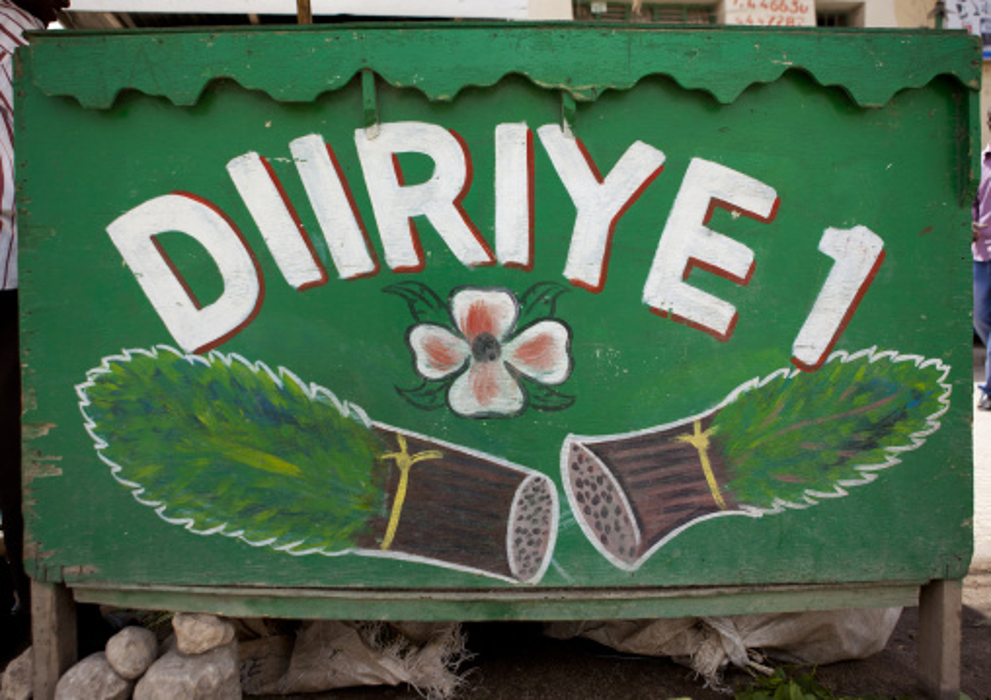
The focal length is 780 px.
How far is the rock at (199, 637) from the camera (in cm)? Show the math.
Opposite edges: (174, 634), (235, 634)
Actual span: about 18.0 cm
Apparent span = 235 - 174 = 61 px
Depth = focal length * actual span / apparent span = 780 * 18.0 / 61 = 230.2 cm
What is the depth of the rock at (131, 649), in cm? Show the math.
Opposite edges: (149, 630), (114, 671)
Actual span: about 15.8 cm
Apparent span = sqrt((149 - 114)^2 + (671 - 630)^2) = 54 px
Depth = focal length * actual span / apparent span = 780 * 15.8 / 54 = 228.2 cm
